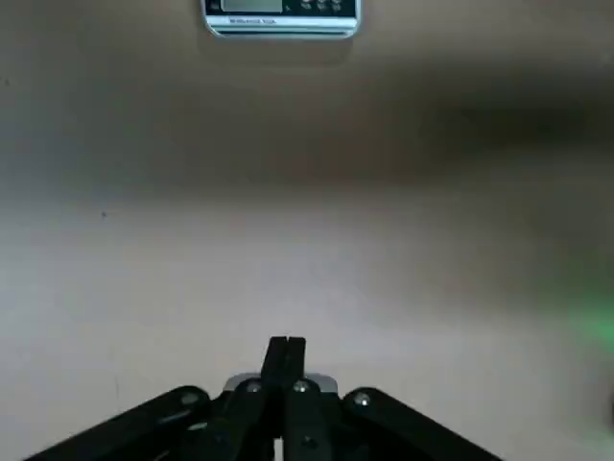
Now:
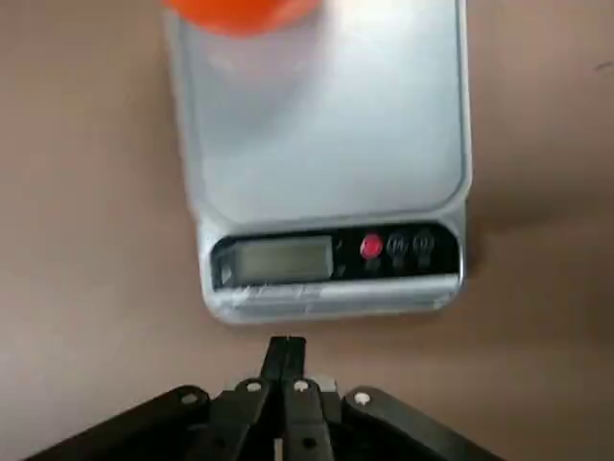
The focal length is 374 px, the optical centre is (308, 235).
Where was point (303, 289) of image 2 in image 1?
[265, 18]
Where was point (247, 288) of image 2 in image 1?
[228, 15]
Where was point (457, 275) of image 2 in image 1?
[355, 18]
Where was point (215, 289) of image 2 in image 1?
[207, 12]
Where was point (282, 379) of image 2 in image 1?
on the gripper
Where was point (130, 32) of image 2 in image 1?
out of view
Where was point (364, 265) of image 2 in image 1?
[301, 6]
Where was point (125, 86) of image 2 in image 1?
out of view
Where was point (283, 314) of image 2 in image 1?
[251, 36]
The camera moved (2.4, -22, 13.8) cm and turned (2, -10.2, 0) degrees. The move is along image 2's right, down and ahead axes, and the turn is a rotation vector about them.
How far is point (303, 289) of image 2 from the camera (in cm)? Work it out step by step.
In image 1: (265, 18)
Lens distortion: small
With the camera's turn undone = (265, 18) rotated by (-2, 10.2, 0) degrees = (332, 36)
Parallax in y = 36 − 289 = -253 px
Pixels from centre = 36 − 235 = -199 px
Depth = (focal length × move down − pixels from centre × move ahead) / parallax = (374 × (-22) − (-199) × 13.8) / (-253) = (-8228 − (-2746.2)) / (-253) = -5481.8 / (-253) = 21.7 cm
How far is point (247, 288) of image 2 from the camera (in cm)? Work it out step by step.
In image 1: (228, 15)
Lens distortion: small
With the camera's turn undone = (228, 15) rotated by (-2, 10.2, 0) degrees = (297, 37)
Parallax in y = 37 − 288 = -251 px
Pixels from centre = 37 − 235 = -198 px
Depth = (focal length × move down − pixels from centre × move ahead) / parallax = (374 × (-22) − (-198) × 13.8) / (-251) = (-8228 − (-2732.4)) / (-251) = -5495.6 / (-251) = 21.9 cm
